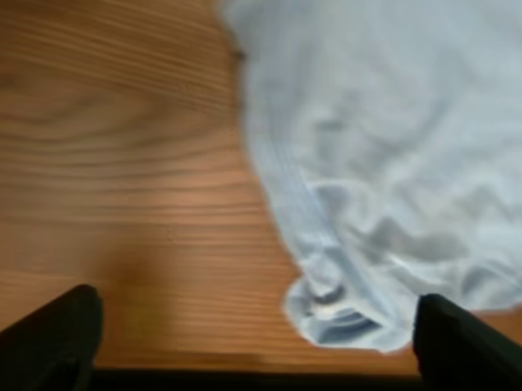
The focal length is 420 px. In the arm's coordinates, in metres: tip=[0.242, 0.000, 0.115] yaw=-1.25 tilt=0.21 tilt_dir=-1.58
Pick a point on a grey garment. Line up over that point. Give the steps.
Grey garment: at (454, 79)
Spot straight below the gripper: (209, 102)
Error right in the picture ≈ 0.132 m
Error up in the picture ≈ 0.005 m
Picture right, in the arm's axes = (cos(yaw), sin(yaw)) = (cos(-1.25), sin(-1.25)) = (0.315, -0.949)
Picture up, in the arm's axes = (-sin(yaw), cos(yaw)) = (0.949, 0.315)
Move = error right × picture right + error up × picture up = 0.132 × (0.315, -0.949) + 0.005 × (0.949, 0.315) = (0.046, -0.124) m
New position = tip + move = (0.242, 0.000) + (0.046, -0.124) = (0.288, -0.124) m
Distance to move = √(0.046² + (-0.124)²) = 0.132 m
Lined up to begin with (within 0.02 m)? 0.132 ≥ 0.02, so no
